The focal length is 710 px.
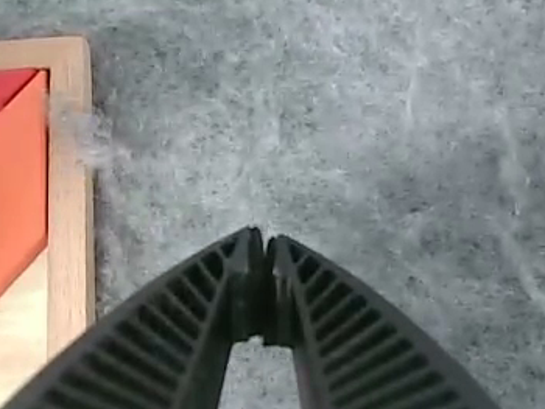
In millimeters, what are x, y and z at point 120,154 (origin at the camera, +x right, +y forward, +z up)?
(-45, 210, 15)

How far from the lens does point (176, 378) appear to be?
9.7cm

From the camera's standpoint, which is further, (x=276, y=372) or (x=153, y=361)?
(x=276, y=372)

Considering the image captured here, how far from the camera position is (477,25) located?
215mm

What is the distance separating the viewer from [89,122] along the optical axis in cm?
20.6

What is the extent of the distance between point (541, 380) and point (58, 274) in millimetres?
133

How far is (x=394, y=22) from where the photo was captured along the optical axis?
0.216m

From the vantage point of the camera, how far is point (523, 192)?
203 mm

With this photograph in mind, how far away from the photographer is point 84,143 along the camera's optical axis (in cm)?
20.6

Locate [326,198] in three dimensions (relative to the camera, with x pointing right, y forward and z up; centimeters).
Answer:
(1.6, 20.5, 0.2)

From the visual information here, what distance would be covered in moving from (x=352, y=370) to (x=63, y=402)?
0.037 m

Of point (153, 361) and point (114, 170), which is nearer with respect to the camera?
point (153, 361)

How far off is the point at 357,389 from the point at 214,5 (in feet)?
0.510

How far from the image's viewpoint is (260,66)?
0.703 feet

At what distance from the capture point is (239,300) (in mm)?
118

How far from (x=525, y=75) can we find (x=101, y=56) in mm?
130

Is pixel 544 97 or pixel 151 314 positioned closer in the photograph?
pixel 151 314

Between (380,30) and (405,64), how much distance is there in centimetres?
1.4

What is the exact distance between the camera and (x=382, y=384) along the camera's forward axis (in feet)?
0.308

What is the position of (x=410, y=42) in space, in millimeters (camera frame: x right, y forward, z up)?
(43, 214, 50)

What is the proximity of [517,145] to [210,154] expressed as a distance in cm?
9.0
